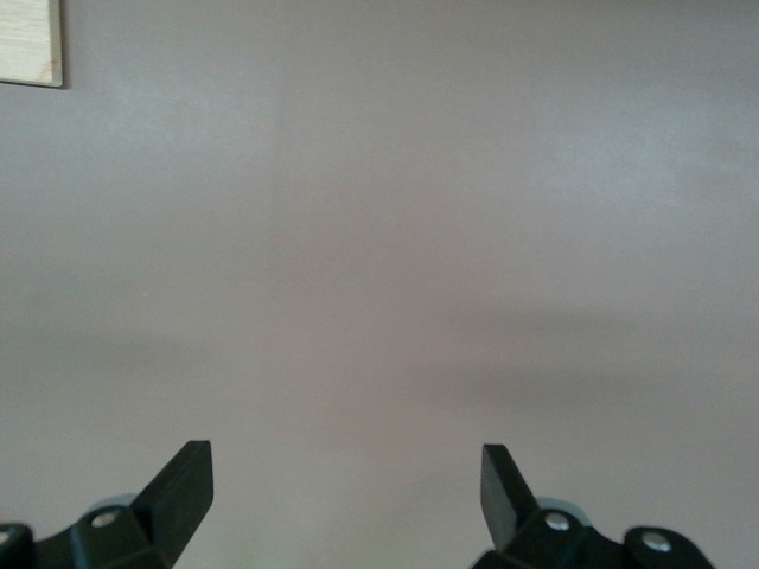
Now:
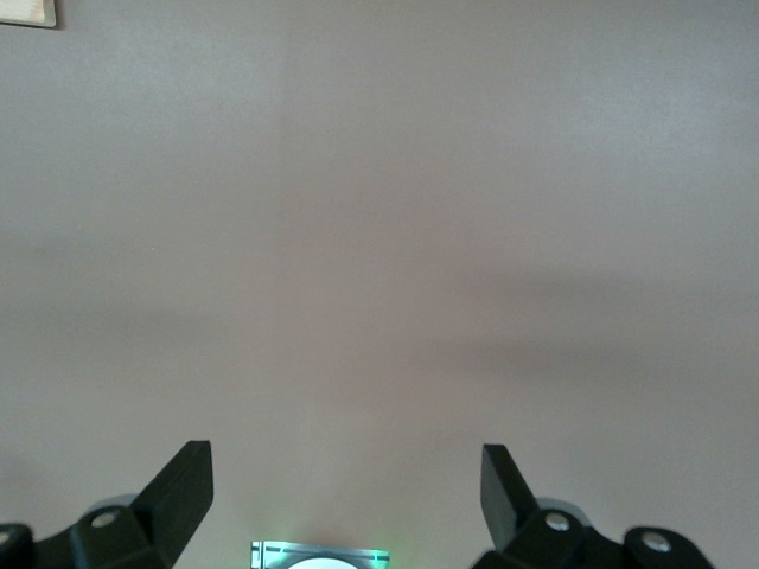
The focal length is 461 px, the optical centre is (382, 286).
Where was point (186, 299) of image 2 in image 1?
[176, 343]
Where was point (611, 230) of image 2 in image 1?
[587, 276]
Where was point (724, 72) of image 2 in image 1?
[683, 133]
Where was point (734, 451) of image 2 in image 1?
[716, 492]
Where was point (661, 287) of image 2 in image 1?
[637, 331]
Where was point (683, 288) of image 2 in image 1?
[658, 332]
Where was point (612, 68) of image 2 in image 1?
[582, 127]
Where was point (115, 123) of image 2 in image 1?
[113, 175]
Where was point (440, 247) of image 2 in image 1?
[425, 293]
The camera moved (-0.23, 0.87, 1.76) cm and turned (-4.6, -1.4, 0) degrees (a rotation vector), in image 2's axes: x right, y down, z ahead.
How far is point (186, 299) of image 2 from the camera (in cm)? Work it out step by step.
In image 1: (176, 343)
Lens distortion: small
Corrected for the turn = (176, 343) rotated by (4.6, 1.4, 0) degrees = (191, 305)
Shift in y = 305 - 299 = 6 px, too small to triangulate
Depth by eye ~ 54.1 cm
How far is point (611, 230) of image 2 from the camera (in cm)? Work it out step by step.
In image 1: (587, 276)
Lens distortion: small
Corrected for the turn = (587, 276) rotated by (4.6, 1.4, 0) degrees = (602, 238)
Shift in x = 602 - 611 = -9 px, too small to triangulate
Depth by eye ~ 52.2 cm
